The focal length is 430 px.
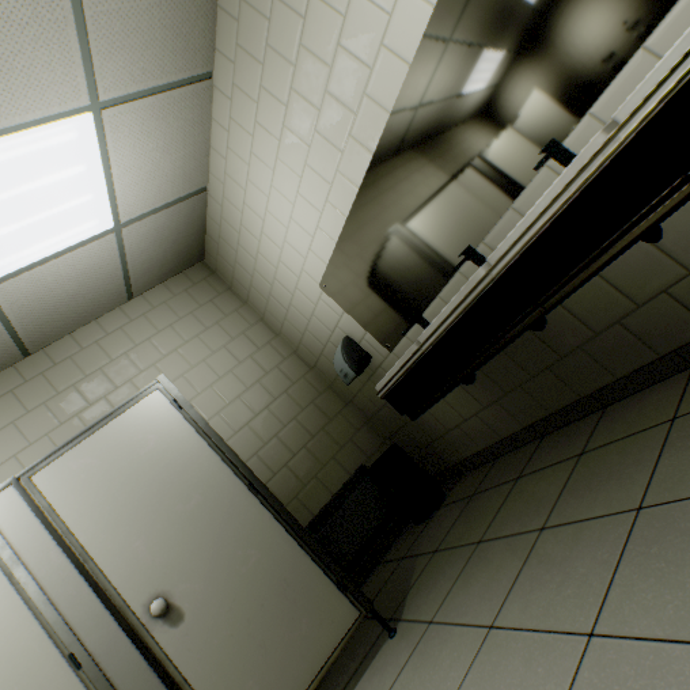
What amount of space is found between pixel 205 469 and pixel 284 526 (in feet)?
1.81

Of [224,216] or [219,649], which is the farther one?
[224,216]

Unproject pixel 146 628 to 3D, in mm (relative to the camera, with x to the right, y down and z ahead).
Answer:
(-954, 1346, 2004)

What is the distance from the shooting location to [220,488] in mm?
2422

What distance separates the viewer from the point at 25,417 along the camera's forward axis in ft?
10.9

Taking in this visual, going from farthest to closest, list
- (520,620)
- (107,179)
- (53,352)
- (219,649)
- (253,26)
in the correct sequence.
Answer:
(53,352)
(107,179)
(253,26)
(219,649)
(520,620)

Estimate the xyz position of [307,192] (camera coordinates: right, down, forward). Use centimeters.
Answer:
(-28, -108, 306)

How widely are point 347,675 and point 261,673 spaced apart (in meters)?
0.58

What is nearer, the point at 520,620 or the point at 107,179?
the point at 520,620

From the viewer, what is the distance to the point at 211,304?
4373mm

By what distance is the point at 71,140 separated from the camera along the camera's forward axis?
2.51 meters

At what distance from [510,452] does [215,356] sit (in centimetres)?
267

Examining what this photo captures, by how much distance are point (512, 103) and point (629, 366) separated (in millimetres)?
1402

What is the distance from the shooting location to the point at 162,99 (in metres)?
2.81

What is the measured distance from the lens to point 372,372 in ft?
12.4

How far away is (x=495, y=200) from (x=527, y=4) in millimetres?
785

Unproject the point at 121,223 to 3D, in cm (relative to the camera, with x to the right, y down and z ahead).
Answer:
(-177, -96, 330)

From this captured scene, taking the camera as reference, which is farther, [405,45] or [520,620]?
[405,45]

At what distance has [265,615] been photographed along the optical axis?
2.19 m

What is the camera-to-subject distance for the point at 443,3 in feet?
6.27

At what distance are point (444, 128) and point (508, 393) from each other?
1666 mm

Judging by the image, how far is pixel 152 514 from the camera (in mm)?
2249

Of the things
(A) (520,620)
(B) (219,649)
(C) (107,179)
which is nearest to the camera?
(A) (520,620)
